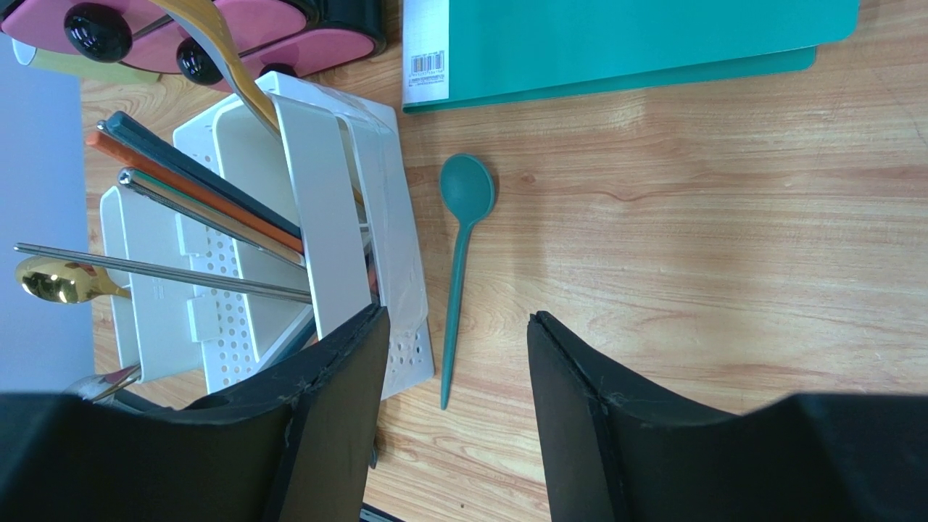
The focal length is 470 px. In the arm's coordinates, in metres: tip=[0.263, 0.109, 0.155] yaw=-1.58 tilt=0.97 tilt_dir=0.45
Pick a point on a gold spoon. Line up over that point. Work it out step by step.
Gold spoon: pixel (62, 281)
Spot straight below the gripper: (594, 278)
Error right in the picture ≈ -0.267 m
Error up in the picture ≈ 0.000 m
Picture right, in the arm's axes = (cos(yaw), sin(yaw)) = (cos(-1.58), sin(-1.58)) = (-0.009, -1.000)
Picture up, in the arm's axes = (-sin(yaw), cos(yaw)) = (1.000, -0.009)
Move = error right * picture right + error up * picture up = -0.267 * (-0.009, -1.000) + 0.000 * (1.000, -0.009) = (0.002, 0.267) m
Goal = tip + move = (0.263, 0.109) + (0.002, 0.267) = (0.265, 0.376) m
Length of the move = sqrt(0.002^2 + 0.267^2) = 0.267 m
Lined up already (within 0.02 m)? 0.267 >= 0.02, so no
